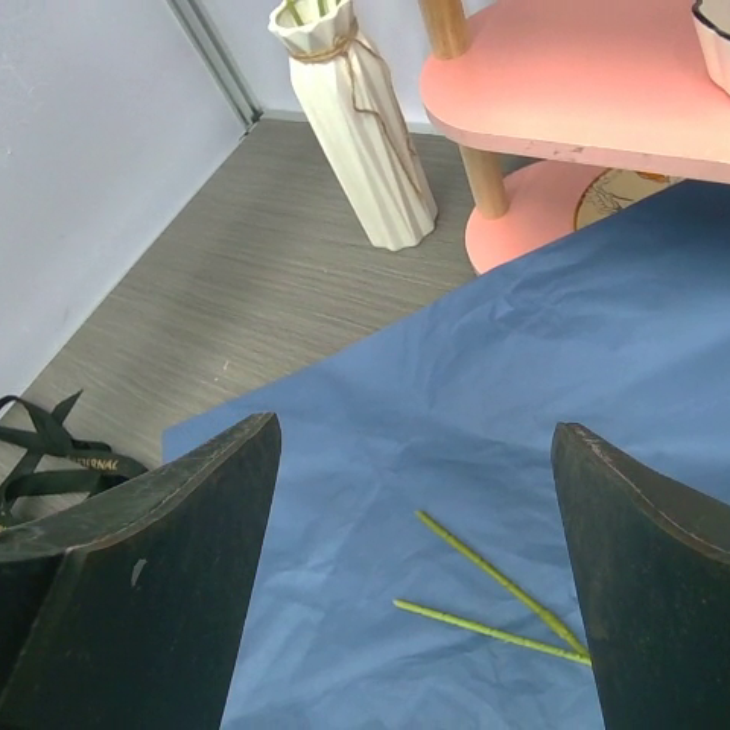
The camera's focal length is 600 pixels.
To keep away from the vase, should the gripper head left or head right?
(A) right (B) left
(A)
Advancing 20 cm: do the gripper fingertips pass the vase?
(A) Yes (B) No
(B)
